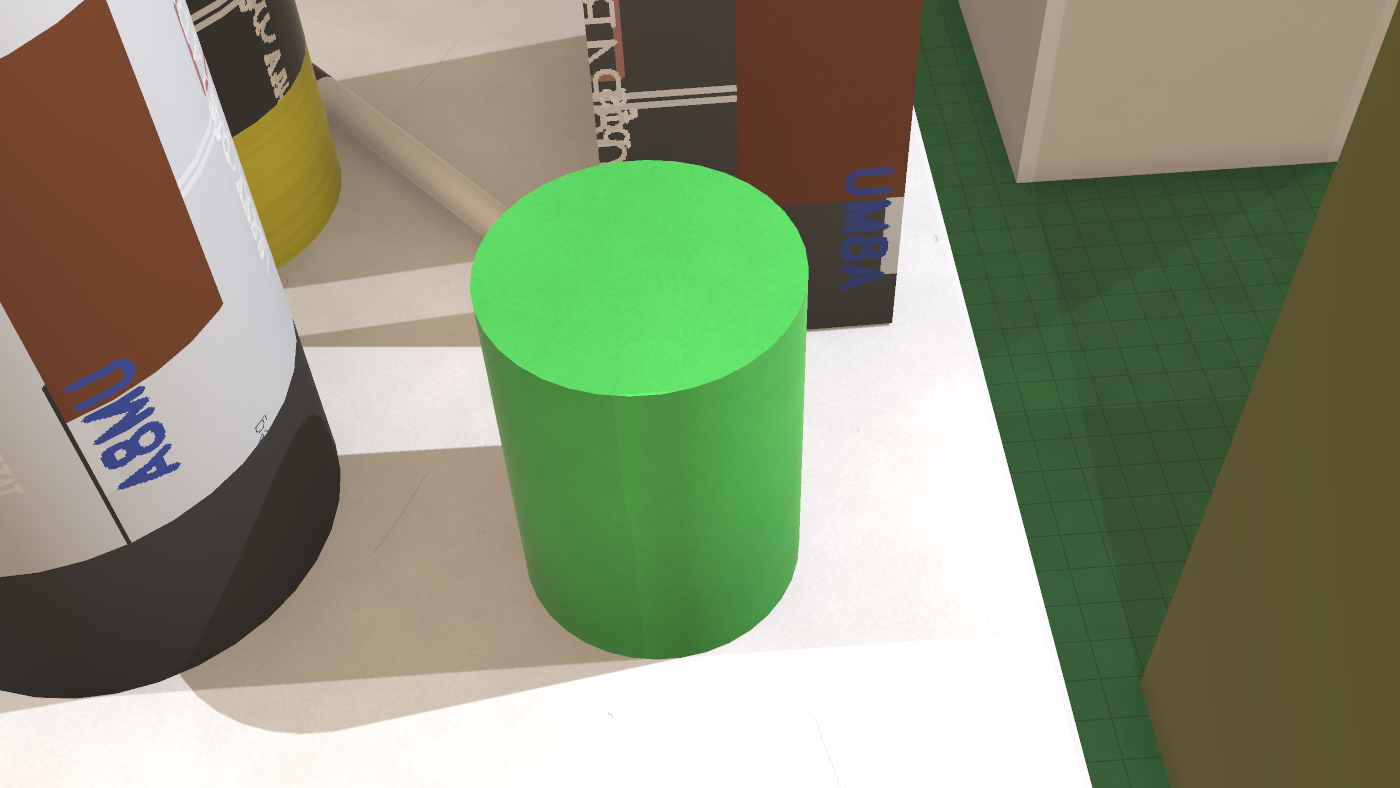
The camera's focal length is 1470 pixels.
Depth estimate for the pen at (408, 155), please. -> 36.5 cm
The surface at (704, 161) further away than the cylinder at (649, 399)? Return a boolean. -> true
Can you tell how far the surface at (440, 221) is from the camera? -> 36.1 cm
Can you see whether the surface at (428, 169) or the surface at (755, 496) is farther from the camera? -> the surface at (428, 169)
How far would I have to move to get from the cylinder at (649, 399) to the pen at (408, 155) in a straight line? -> 16.8 cm
How far is the surface at (296, 581) from where the picture was taken? -> 29.0 cm
Can you tell how far the surface at (650, 177) is from the camera? -> 25.4 cm
Estimate the distance between the camera and the surface at (552, 666). -> 27.7 cm
